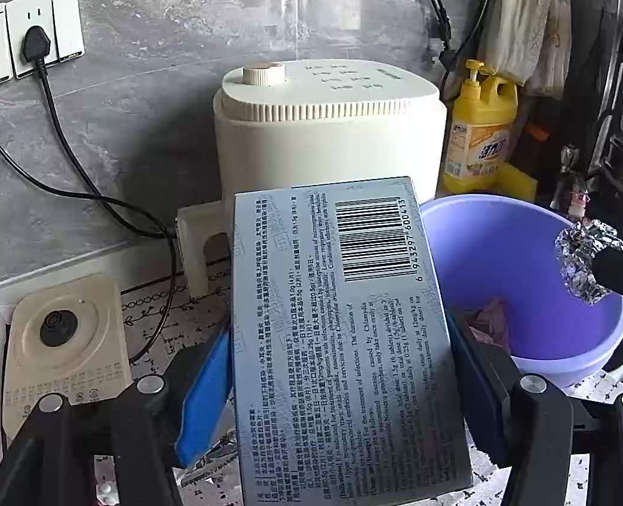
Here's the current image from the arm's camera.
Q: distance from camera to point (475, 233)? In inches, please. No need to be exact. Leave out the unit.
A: 13
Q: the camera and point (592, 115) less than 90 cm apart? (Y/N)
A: Y
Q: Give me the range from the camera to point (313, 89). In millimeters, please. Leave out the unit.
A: 267
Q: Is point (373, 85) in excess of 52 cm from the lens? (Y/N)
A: N
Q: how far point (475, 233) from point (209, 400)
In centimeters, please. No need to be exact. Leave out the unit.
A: 30
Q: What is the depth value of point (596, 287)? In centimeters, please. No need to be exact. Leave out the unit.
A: 14
